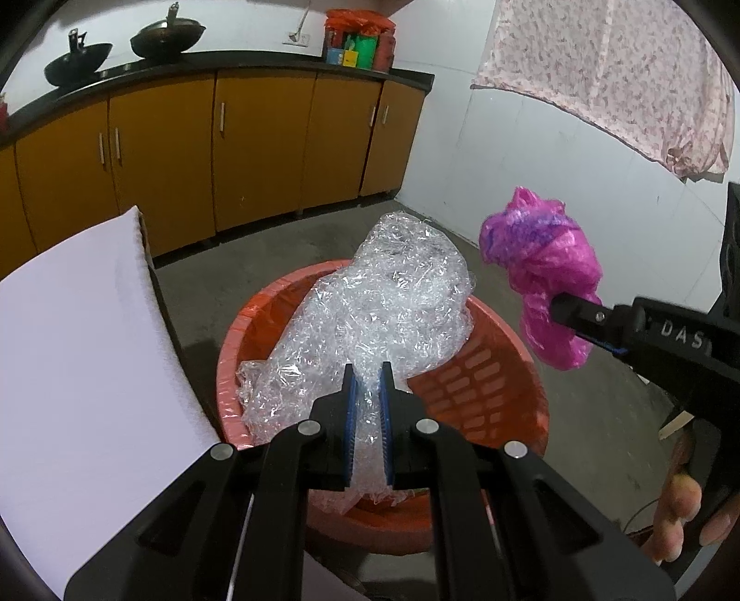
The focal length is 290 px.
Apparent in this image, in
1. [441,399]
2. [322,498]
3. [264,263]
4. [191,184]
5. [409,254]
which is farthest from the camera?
[264,263]

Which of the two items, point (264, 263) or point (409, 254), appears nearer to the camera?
point (409, 254)

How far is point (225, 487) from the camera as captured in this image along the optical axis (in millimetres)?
49

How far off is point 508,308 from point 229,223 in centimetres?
121.2

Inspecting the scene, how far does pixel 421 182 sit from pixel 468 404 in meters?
1.486

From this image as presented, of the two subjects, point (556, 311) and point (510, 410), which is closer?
point (556, 311)

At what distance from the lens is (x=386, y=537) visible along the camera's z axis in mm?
112

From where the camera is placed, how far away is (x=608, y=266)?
3.214 feet

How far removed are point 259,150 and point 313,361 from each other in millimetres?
1056

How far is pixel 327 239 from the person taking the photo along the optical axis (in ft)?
4.009

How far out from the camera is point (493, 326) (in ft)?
0.912

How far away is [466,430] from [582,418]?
843 mm

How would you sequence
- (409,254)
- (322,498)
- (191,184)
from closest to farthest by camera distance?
(322,498) < (409,254) < (191,184)

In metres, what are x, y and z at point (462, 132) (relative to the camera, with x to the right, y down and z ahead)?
(0.484, -0.875, 1.237)

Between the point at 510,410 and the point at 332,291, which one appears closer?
the point at 332,291

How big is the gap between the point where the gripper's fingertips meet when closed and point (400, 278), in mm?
52

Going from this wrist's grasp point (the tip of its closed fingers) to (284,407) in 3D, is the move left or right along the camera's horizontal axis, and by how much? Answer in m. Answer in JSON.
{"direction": "left", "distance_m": 0.042}

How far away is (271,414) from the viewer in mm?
130

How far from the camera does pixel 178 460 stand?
0.368 feet

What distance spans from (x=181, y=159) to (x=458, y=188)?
51.64 inches

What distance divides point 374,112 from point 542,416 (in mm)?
1375

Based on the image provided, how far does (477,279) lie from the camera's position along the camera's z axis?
4.033 feet

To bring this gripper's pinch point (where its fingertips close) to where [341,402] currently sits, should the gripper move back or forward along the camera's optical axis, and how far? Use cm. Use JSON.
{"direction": "back", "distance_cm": 4.2}

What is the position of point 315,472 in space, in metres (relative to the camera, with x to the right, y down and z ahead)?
(-0.013, 0.043, 0.060)

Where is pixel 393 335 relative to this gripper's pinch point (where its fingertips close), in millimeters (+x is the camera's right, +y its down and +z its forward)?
(11, -19, 0)

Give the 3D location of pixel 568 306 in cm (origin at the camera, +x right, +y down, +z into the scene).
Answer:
(10.9, 0.3, 12.8)

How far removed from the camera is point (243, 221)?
41.87 inches
